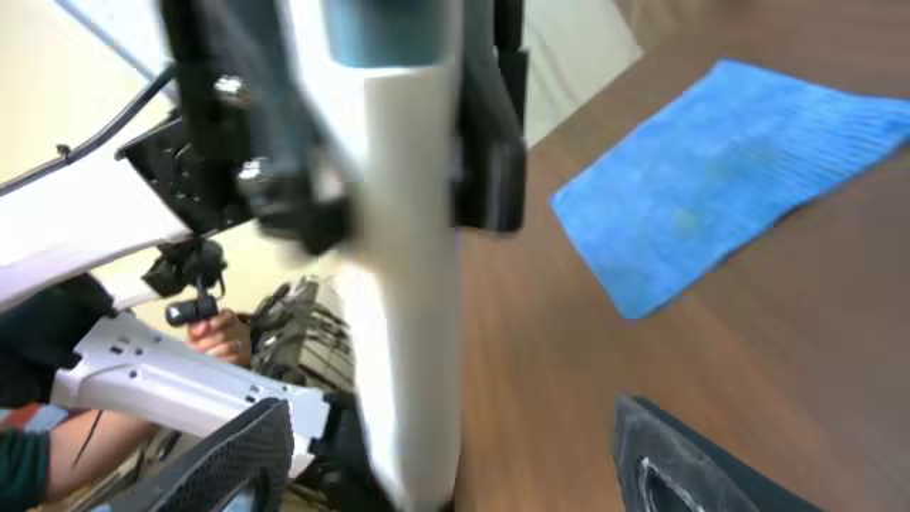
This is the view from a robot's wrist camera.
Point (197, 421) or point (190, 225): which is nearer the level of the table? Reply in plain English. Point (197, 421) is lower.
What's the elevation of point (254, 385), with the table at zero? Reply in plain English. Its height is 24.0 cm.
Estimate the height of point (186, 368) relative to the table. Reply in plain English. It's 29.0 cm up.
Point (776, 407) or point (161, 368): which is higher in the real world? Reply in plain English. It's point (161, 368).
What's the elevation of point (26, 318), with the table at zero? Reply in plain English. Its height is 39.4 cm.
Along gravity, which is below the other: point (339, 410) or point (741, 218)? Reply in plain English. It's point (741, 218).
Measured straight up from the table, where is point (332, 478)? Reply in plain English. It's 14.9 cm up.
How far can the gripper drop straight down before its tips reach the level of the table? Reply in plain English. I'd estimate 30.9 cm.
